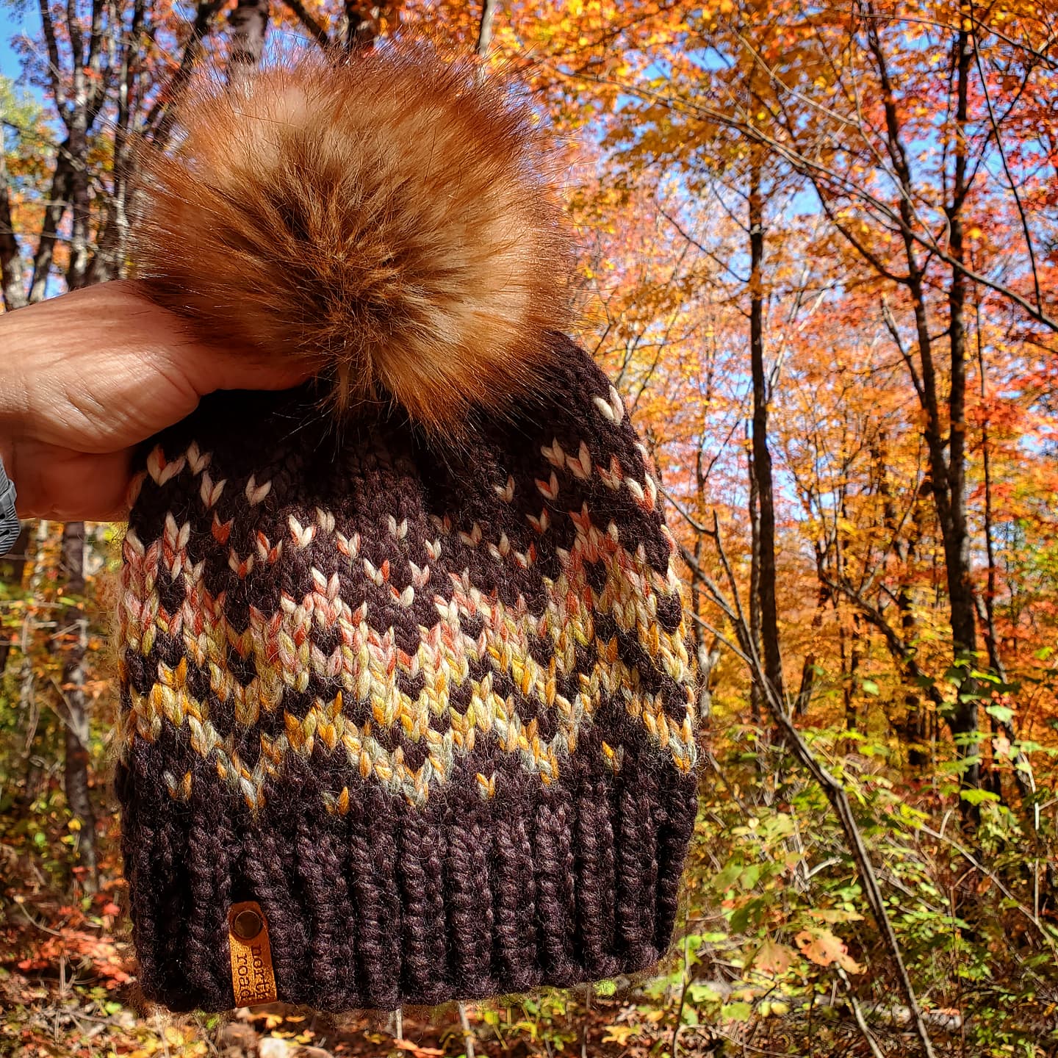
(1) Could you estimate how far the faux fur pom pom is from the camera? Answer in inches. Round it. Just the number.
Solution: 12
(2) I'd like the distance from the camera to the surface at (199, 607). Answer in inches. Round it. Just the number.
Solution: 13
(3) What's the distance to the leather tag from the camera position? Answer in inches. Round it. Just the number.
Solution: 13
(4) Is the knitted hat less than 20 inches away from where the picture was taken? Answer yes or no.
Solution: yes
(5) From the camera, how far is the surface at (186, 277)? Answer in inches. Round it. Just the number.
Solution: 13
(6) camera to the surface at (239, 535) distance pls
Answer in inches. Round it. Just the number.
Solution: 13
